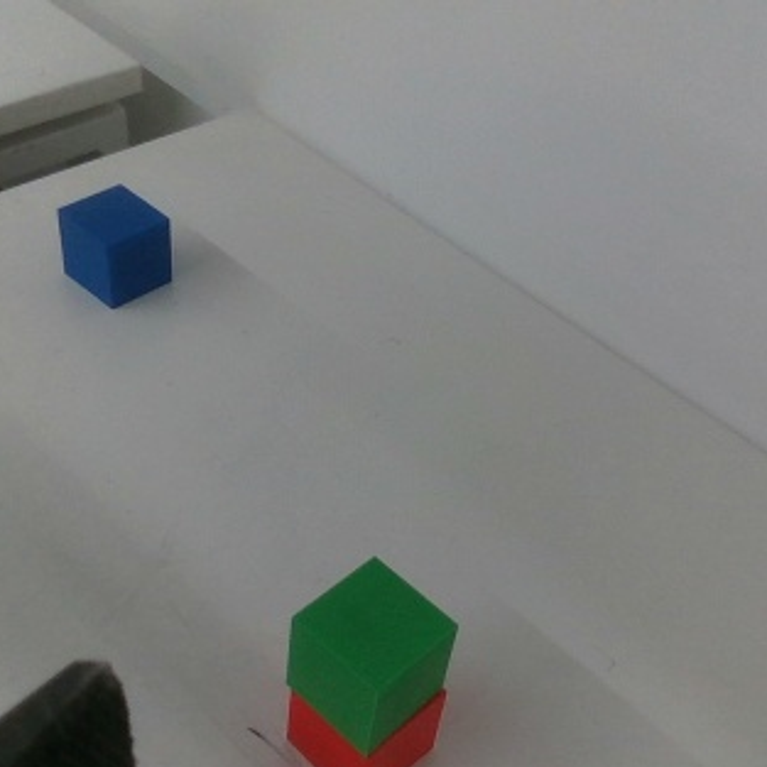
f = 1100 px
Q1. need width of the blue cube seen at (x=111, y=224)
A1. 7.6 centimeters.

Q2. Need depth of the blue cube seen at (x=111, y=224) from the camera.
A2. 70.8 centimeters.

